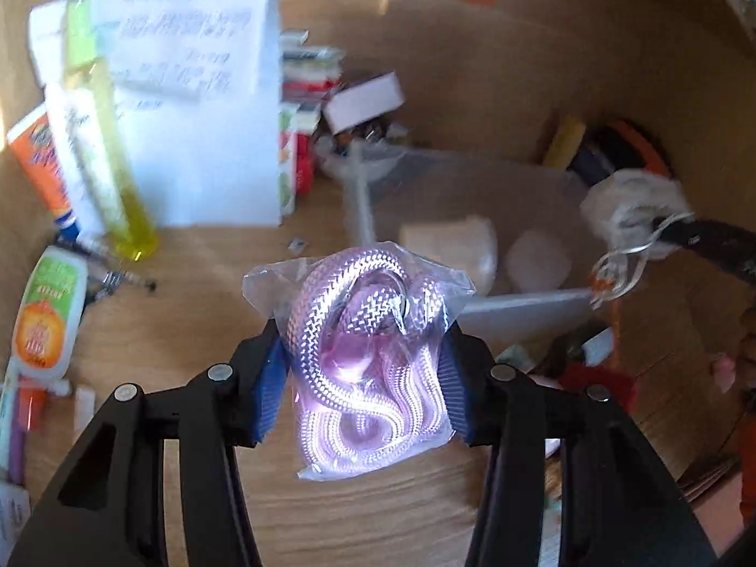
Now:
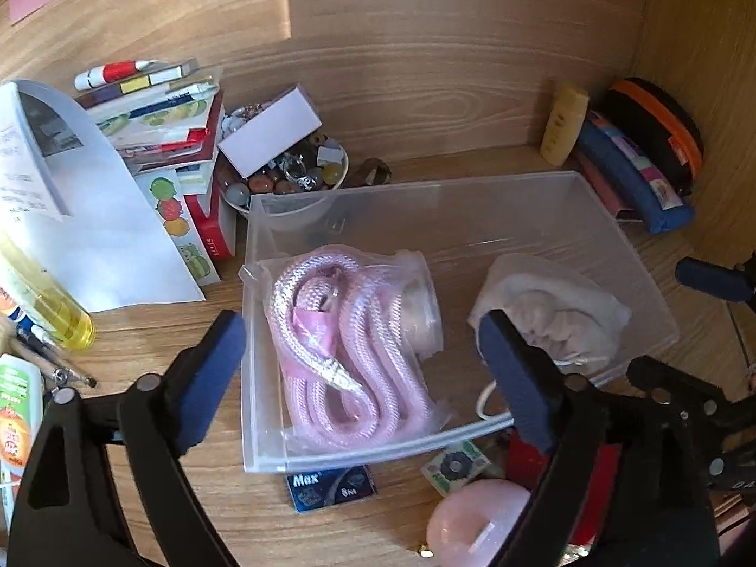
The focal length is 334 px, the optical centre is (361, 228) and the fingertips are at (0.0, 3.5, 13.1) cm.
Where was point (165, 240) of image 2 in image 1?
[273, 161]
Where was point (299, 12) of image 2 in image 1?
[392, 18]
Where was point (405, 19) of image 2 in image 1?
[467, 43]
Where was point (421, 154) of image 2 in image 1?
[458, 147]
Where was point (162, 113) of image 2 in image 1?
[297, 61]
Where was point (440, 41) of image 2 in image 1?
[488, 64]
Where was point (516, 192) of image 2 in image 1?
[539, 180]
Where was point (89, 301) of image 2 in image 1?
[160, 212]
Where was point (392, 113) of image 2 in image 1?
[445, 109]
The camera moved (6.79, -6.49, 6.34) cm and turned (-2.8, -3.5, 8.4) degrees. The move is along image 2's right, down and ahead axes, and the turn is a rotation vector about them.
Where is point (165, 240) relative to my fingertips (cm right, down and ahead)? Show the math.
Same point in image 1: (273, 161)
Lens distortion: too large to triangulate
Estimated depth ~ 19.4 cm
Right of the camera ~ -13.1 cm
Down from the camera ~ 0.8 cm
From the fingertips = (right, down, depth) - fingertips = (-13.1, 0.8, 19.4) - (0.0, 3.5, 13.1) = (-13.1, -2.7, 6.3) cm
Would the fingertips close on that exact spot? no
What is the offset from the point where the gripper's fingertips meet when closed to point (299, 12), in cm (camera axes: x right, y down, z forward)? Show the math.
Same point in image 1: (392, 18)
Lens distortion: too large to triangulate
Estimated depth ~ 22.0 cm
Right of the camera ~ -5.0 cm
Down from the camera ~ -17.1 cm
From the fingertips = (right, down, depth) - fingertips = (-5.0, -17.1, 22.0) - (0.0, 3.5, 13.1) = (-5.0, -20.6, 8.9) cm
Would the fingertips close on that exact spot? no
